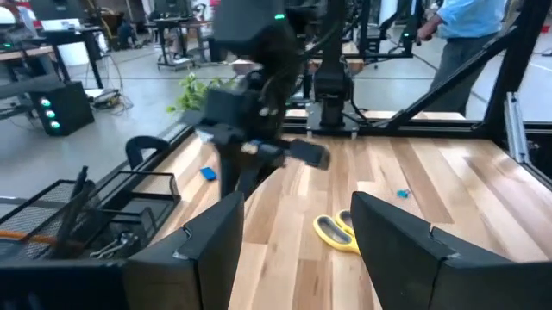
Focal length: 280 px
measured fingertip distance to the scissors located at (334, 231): 30.7 centimeters
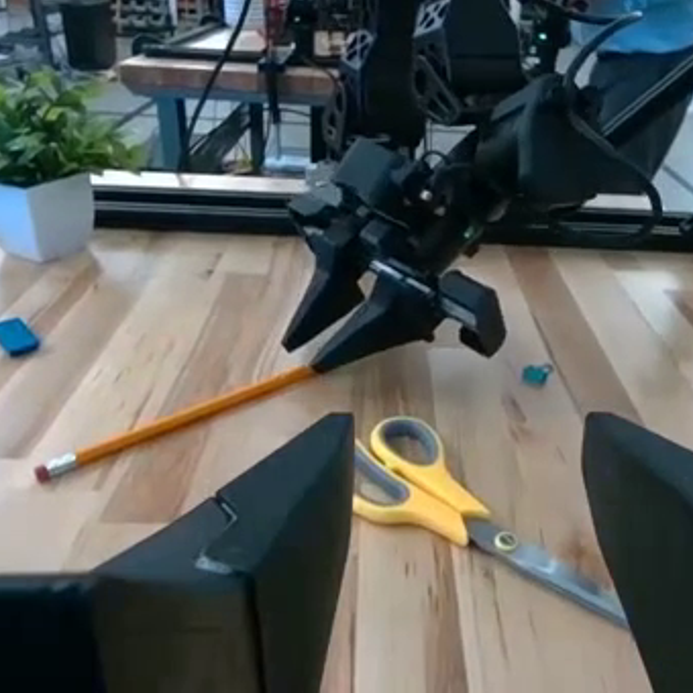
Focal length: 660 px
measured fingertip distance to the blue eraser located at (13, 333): 43.8 centimeters
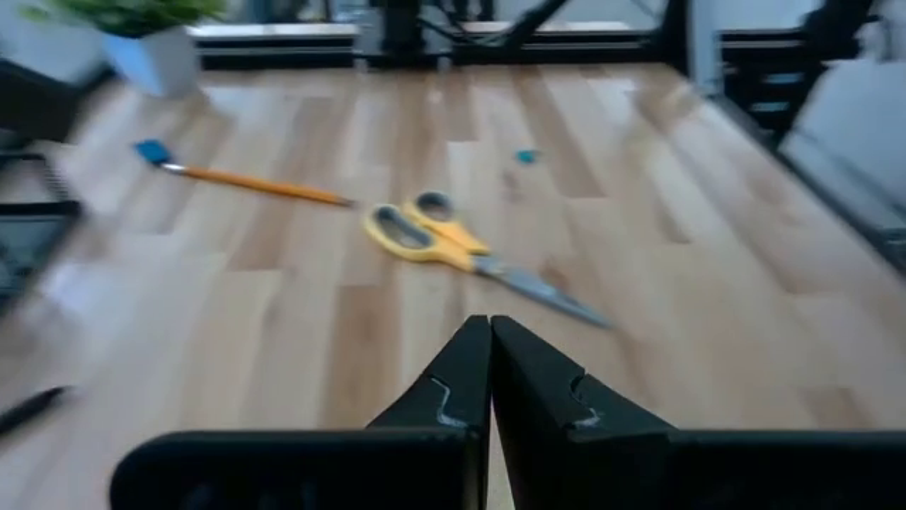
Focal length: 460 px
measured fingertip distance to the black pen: 27.4 centimeters
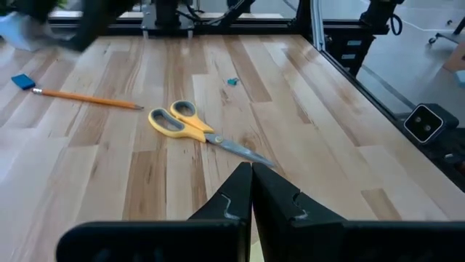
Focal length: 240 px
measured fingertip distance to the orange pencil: 40.1 centimeters
